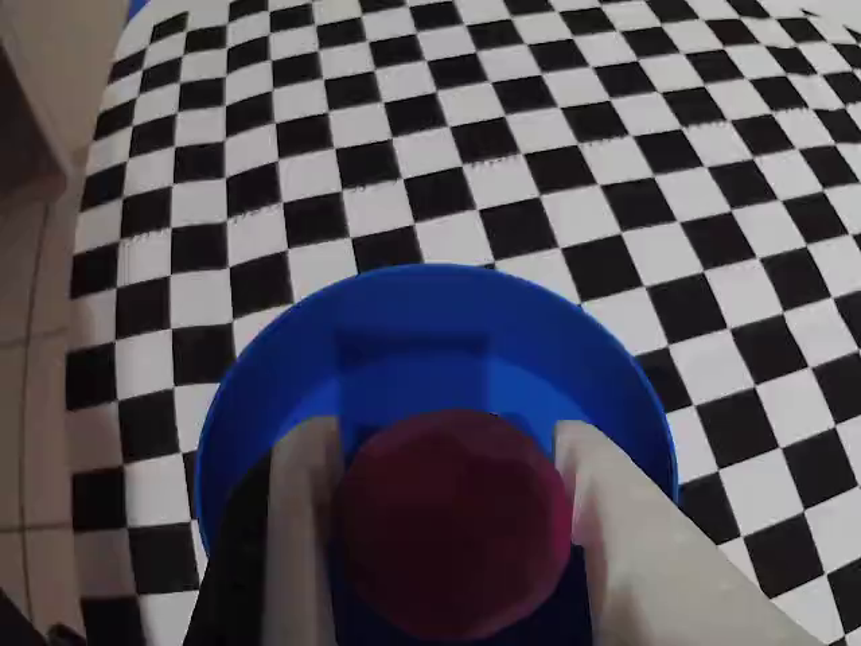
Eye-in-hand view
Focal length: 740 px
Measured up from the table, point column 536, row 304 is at 36 mm.
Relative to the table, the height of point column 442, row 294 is 32 mm.
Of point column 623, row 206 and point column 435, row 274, point column 623, row 206 is lower.
